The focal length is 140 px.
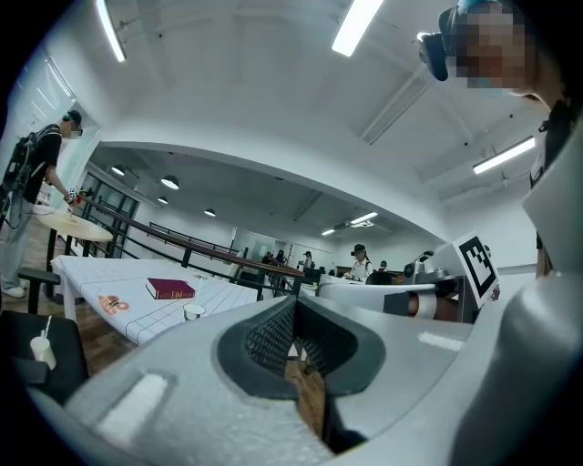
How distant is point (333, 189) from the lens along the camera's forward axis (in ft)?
5.750

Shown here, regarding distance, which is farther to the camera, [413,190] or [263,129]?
[413,190]

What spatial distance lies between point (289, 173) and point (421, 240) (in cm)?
397.5

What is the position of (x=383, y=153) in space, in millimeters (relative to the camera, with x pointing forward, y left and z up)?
(2106, -1688, 1443)

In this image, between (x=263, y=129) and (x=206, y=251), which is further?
(x=263, y=129)

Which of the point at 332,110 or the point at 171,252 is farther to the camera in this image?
the point at 171,252

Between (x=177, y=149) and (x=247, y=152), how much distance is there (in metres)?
1.109

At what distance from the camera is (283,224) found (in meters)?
5.607

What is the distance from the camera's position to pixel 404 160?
2155 millimetres

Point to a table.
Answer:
(109, 278)

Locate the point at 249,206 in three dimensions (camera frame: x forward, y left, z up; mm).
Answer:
(5518, 1812, 1004)

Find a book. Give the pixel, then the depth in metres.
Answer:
(169, 289), 0.490 metres

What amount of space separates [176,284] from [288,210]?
5.182m

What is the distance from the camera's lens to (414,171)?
87.61 inches

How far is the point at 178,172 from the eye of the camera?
169.72 inches

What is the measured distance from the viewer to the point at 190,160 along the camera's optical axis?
3.652 m

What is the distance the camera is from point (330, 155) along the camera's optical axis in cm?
185.5

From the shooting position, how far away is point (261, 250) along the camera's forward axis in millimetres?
5639

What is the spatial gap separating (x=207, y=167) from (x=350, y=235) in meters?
6.327
